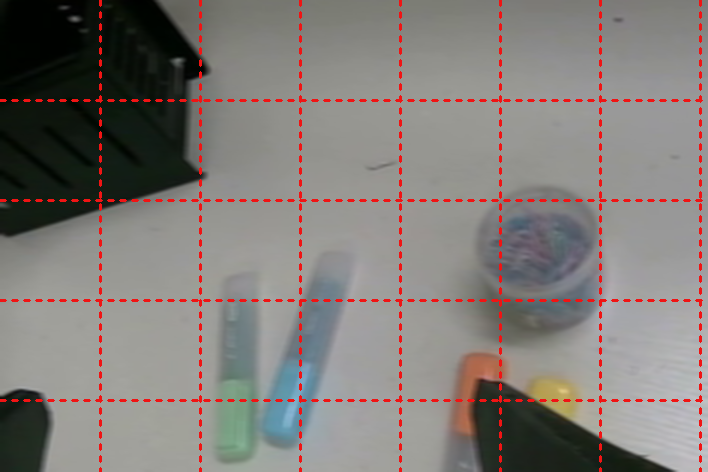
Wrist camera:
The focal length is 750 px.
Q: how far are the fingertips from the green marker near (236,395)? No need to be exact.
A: 296 millimeters
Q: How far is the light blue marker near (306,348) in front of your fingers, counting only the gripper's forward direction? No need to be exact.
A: 180 millimeters
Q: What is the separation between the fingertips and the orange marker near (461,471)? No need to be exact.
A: 250 millimeters
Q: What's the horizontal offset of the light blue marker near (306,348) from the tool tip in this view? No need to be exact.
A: right 19 millimeters
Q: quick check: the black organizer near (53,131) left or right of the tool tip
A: left
